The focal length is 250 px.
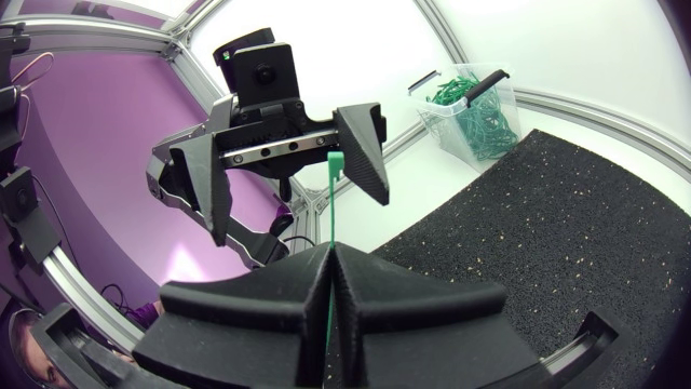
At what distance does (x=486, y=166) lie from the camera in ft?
1.430

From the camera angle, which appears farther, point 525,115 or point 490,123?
point 525,115

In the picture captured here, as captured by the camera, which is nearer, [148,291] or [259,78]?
[259,78]

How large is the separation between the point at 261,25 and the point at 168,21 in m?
0.301

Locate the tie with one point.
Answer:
[332,205]

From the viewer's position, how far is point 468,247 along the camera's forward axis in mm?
334

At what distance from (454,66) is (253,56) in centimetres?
58.1

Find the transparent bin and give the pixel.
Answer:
[469, 108]

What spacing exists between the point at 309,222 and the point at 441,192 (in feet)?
1.277

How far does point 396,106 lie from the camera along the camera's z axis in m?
0.754

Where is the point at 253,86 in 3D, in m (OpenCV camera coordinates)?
(-0.061, -0.071, 0.166)

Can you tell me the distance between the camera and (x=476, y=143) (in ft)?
1.365

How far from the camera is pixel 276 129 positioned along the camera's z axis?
0.167 metres

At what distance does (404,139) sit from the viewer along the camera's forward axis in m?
0.766

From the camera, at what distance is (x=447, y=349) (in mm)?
31

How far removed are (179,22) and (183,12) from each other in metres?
0.040

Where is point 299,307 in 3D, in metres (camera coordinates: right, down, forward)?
(-0.006, 0.022, 0.040)

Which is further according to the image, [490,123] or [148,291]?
[148,291]

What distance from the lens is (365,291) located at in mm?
49
